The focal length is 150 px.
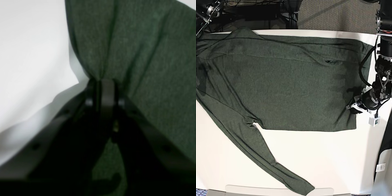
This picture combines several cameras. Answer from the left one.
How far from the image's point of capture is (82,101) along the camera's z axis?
9.8cm

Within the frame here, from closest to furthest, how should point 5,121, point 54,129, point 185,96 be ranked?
point 54,129 → point 5,121 → point 185,96

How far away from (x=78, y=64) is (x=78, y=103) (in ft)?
0.12

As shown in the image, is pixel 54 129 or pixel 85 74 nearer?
pixel 54 129

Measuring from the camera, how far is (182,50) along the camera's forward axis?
15.5 cm

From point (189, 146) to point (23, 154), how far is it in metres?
0.15

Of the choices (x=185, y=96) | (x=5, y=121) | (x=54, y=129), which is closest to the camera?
(x=54, y=129)

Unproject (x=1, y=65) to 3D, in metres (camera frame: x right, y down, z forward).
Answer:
(-0.063, -0.021, 0.100)

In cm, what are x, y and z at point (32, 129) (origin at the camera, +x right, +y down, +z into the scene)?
(-4.5, 2.2, 10.5)

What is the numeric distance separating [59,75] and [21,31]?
3.8 cm

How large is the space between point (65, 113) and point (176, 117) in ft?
0.37

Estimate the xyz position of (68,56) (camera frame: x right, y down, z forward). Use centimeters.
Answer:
(-2.2, -3.1, 11.5)

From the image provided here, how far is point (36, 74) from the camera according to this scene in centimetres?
10.6

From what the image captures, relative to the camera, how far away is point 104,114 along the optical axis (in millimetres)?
98

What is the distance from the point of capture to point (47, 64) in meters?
0.11

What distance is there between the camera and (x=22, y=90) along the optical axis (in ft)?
0.34

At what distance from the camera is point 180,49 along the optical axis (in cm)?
15.4

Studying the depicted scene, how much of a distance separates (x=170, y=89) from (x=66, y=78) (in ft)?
0.33

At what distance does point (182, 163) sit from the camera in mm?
55

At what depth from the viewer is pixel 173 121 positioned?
0.466 ft

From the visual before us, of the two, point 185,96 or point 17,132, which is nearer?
point 17,132

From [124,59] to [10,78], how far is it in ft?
0.29
